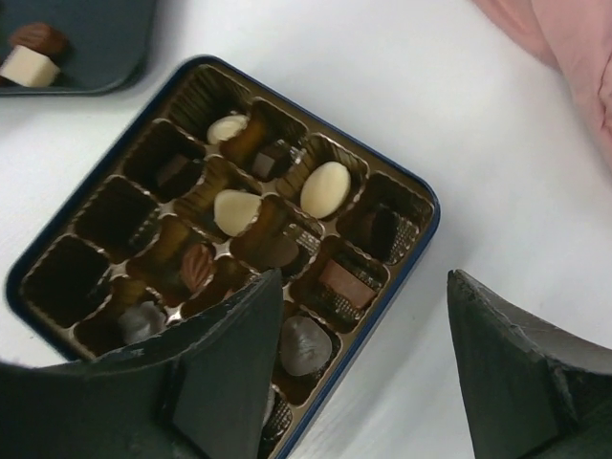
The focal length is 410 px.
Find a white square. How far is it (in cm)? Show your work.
Pixel: (28, 69)
Edges: (21, 85), (38, 52)
Size in the image = √((38 - 21)² + (85 - 52)²) = 37 px
Real size ≈ 2.7 cm
Distance = focal length × real size / size in the image = 410 × 2.7 / 37 = 29.9 cm
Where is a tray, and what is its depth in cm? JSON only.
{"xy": [84, 273], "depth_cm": 24.6}
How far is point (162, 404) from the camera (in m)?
0.060
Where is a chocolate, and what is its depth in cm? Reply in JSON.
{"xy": [36, 35], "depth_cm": 31.3}
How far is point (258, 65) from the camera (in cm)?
31.0
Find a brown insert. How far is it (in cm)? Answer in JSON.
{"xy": [61, 286], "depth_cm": 23.9}
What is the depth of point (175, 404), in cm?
6.4
